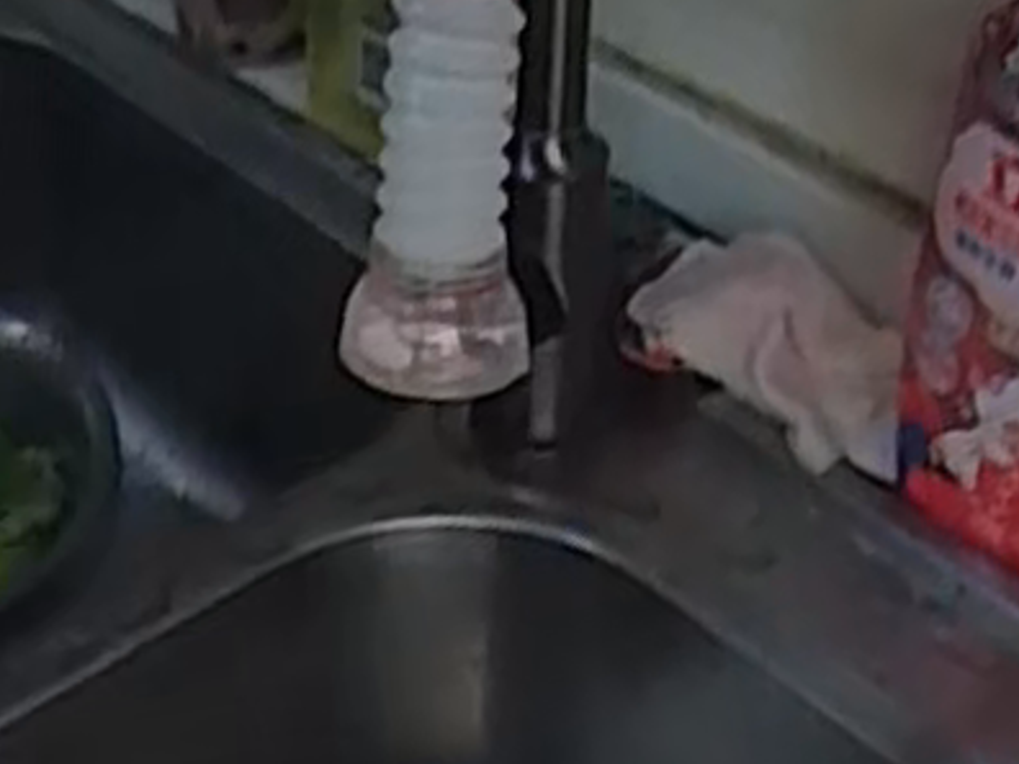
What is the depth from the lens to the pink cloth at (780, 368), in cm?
71.9
